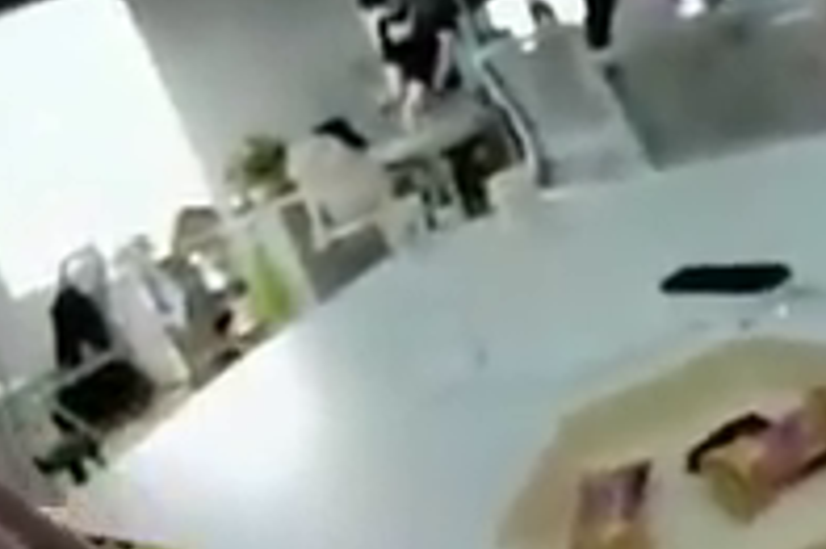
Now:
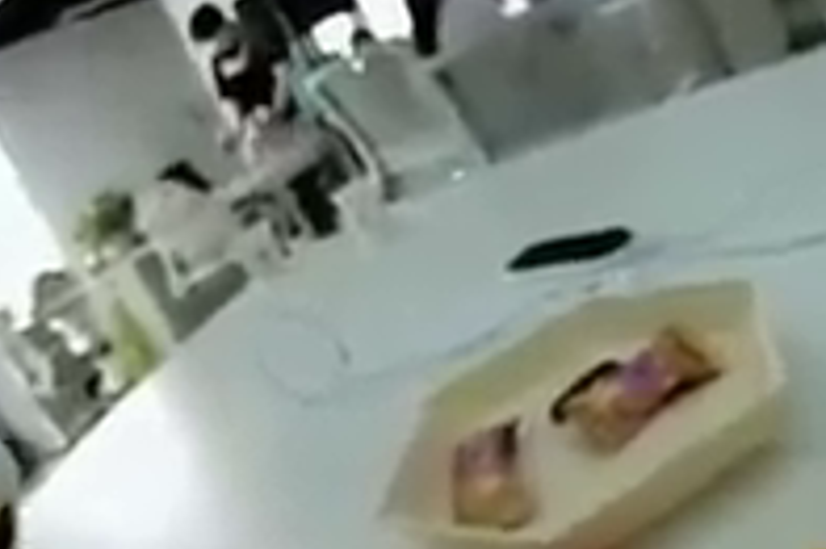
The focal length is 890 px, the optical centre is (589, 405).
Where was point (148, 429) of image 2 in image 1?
[275, 396]
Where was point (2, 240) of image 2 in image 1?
[149, 171]
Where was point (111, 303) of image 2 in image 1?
[251, 246]
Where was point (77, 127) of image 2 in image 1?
[238, 69]
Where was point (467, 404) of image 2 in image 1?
[601, 433]
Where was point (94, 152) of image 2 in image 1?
[252, 96]
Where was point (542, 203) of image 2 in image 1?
[700, 222]
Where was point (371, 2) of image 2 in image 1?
out of view
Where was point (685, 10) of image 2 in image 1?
out of view
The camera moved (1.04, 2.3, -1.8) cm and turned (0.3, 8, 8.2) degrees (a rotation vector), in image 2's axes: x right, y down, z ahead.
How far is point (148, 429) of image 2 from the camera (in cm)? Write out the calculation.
In image 1: (275, 396)
Lens distortion: too large to triangulate
Depth ≈ 84.9 cm
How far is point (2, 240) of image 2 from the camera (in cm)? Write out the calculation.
In image 1: (149, 171)
Lens distortion: too large to triangulate
Depth ≈ 440.2 cm
